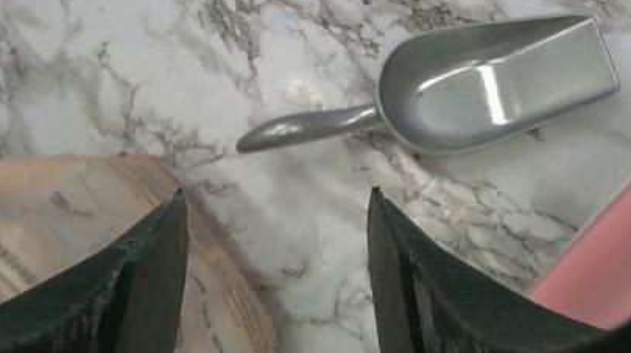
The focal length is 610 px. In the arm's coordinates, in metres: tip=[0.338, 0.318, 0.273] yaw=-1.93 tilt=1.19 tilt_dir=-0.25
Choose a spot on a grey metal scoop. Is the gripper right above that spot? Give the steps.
Grey metal scoop: pixel (461, 89)
Spot straight below the gripper: (404, 278)
Offset right in the picture ≈ 0.046 m
Offset up in the picture ≈ 0.121 m
Picture right, in the arm's axes = (cos(yaw), sin(yaw)) = (cos(-1.93), sin(-1.93)) = (-0.352, -0.936)
Picture up, in the arm's axes = (-sin(yaw), cos(yaw)) = (0.936, -0.352)
Move = offset right × picture right + offset up × picture up = 0.046 × (-0.352, -0.936) + 0.121 × (0.936, -0.352) = (0.097, -0.086) m
Target = tip + move = (0.338, 0.318) + (0.097, -0.086) = (0.435, 0.232) m
Length of the move = √(0.097² + (-0.086)²) = 0.130 m
Lined up (within 0.02 m)? 0.130 ≥ 0.02, so no
